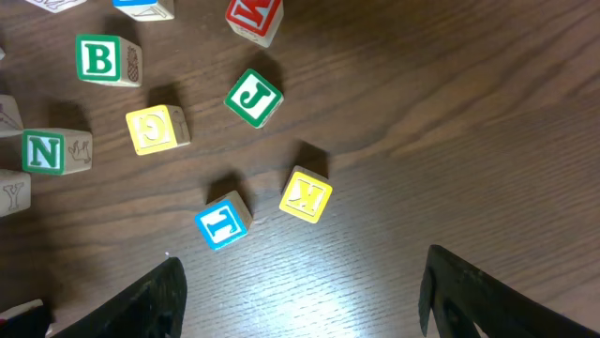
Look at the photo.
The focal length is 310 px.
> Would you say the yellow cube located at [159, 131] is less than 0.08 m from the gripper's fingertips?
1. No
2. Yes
1. No
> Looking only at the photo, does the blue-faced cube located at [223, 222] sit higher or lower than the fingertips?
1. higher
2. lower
1. higher
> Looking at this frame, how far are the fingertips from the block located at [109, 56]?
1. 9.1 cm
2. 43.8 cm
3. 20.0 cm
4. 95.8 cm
3. 20.0 cm
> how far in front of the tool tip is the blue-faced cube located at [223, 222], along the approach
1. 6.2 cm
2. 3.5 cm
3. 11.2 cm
3. 11.2 cm
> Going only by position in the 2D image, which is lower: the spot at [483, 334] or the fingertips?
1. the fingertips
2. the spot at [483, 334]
2. the spot at [483, 334]
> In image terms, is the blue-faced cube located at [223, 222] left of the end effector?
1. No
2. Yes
2. Yes
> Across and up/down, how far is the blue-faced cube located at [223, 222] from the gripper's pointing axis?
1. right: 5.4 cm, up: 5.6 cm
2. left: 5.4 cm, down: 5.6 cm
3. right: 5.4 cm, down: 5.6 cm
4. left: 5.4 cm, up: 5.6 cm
2. left: 5.4 cm, down: 5.6 cm
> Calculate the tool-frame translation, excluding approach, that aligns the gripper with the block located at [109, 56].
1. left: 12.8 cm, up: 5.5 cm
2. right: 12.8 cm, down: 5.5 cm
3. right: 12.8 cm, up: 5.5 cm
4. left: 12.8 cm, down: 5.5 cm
1. left: 12.8 cm, up: 5.5 cm
